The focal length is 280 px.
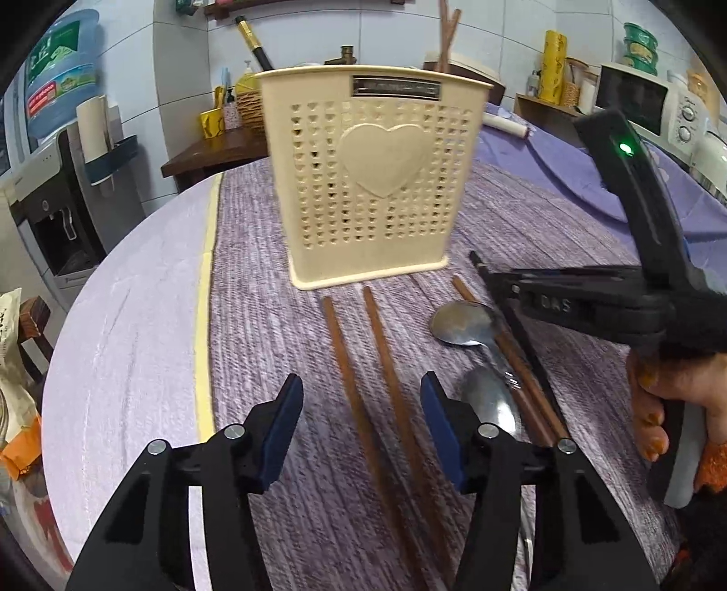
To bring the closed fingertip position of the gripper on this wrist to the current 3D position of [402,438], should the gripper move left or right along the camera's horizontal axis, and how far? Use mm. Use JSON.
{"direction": "right", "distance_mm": 21}

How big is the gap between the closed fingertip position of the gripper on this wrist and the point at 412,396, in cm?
3.9

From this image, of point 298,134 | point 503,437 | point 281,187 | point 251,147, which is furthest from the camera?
point 251,147

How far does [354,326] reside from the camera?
18.5cm

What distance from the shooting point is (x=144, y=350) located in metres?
0.16

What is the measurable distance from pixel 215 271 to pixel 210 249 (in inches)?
1.57

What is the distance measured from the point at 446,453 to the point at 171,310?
220mm

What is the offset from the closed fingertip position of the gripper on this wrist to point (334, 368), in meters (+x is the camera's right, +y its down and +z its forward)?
(-0.017, 0.003, 0.033)

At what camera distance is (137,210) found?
65.5cm

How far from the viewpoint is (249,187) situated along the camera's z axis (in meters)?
0.34

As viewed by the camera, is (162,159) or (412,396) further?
(162,159)

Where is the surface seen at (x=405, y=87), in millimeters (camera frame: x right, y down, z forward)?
(23, -119, 117)

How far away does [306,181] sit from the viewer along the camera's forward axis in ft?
0.48

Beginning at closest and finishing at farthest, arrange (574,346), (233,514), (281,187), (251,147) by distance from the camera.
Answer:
(233,514)
(281,187)
(574,346)
(251,147)

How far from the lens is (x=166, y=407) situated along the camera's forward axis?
0.14 m

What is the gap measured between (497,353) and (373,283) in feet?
0.34

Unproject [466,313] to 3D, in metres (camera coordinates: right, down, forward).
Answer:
(0.072, 0.005, 0.183)

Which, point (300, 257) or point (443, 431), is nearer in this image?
point (443, 431)

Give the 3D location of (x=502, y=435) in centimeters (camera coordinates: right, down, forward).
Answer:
(4.2, 3.9, 6.9)

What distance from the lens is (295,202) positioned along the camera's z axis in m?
0.16

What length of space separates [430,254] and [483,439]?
0.17 meters

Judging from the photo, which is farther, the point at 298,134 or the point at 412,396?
the point at 412,396

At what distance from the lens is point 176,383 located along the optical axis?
0.15 m

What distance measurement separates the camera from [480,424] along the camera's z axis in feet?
0.25

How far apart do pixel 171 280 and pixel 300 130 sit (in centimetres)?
18.3

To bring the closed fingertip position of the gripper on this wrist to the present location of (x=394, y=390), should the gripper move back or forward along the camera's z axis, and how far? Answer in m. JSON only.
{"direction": "forward", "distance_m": 0.023}

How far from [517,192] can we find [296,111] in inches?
15.63
